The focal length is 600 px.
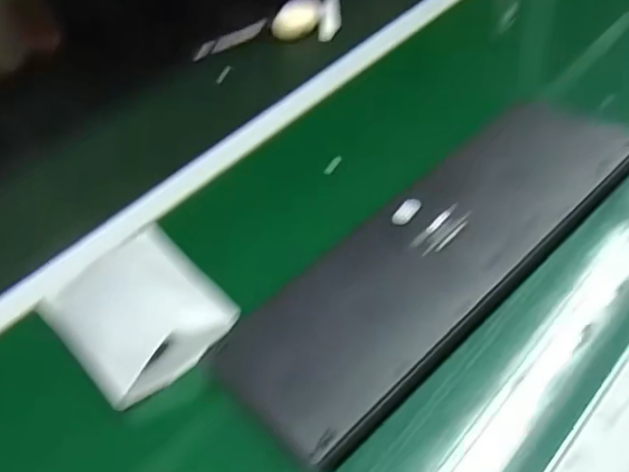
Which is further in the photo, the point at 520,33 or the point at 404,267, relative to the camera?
the point at 520,33

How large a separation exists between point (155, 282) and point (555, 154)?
1.252 ft

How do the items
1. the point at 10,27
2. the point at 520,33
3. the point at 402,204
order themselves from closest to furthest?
the point at 402,204 < the point at 10,27 < the point at 520,33

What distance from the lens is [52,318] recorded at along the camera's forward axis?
498mm

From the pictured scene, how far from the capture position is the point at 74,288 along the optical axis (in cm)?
51.9

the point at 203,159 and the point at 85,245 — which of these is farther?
the point at 203,159

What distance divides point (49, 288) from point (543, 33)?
0.97 metres

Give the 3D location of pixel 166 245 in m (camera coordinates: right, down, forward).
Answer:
(-0.137, 0.009, 0.546)

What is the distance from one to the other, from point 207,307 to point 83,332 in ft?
0.34

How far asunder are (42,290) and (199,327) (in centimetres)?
16.2

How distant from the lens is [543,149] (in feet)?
1.85

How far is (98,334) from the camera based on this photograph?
0.48 metres

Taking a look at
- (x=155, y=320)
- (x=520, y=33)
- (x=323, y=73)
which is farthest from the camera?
(x=520, y=33)

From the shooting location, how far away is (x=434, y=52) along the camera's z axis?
0.92 meters

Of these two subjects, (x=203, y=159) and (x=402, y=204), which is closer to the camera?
(x=402, y=204)

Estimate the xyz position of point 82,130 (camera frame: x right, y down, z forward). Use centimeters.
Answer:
(-28.1, -12.8, 71.8)

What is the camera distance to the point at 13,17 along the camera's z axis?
80.1cm

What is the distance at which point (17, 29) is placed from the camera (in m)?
0.81

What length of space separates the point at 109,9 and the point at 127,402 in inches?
17.85

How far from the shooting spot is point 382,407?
0.41 m

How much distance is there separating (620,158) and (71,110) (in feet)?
1.95

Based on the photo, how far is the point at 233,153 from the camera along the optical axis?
25.71 inches

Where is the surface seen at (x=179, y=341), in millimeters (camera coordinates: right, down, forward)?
(-105, 82, 458)
